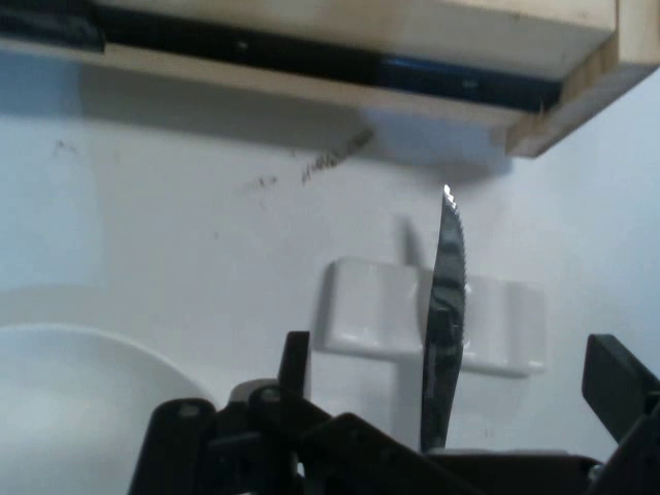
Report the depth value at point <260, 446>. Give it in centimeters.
I'd say 12.3 centimeters.
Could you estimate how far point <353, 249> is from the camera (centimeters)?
Somewhere near 29.5 centimeters.
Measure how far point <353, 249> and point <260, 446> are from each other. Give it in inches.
It's about 7.0 inches.
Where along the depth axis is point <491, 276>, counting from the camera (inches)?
11.9 inches, roughly.
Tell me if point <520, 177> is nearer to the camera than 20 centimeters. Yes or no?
no
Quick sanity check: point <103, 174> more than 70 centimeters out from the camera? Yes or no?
no
